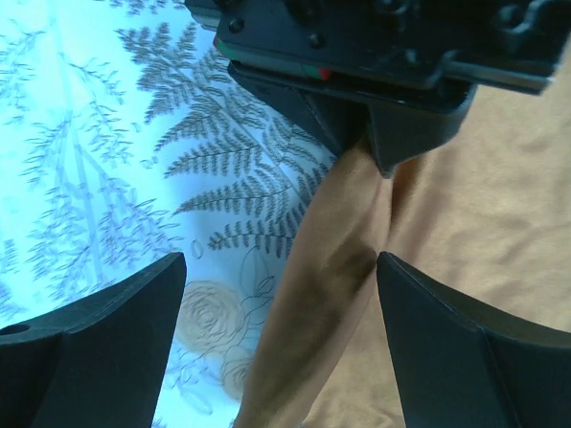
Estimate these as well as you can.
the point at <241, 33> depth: 84 millimetres
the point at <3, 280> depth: 183 millimetres
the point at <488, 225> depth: 181 millimetres
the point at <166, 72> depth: 165 millimetres
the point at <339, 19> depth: 76 millimetres
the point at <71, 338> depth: 70 millimetres
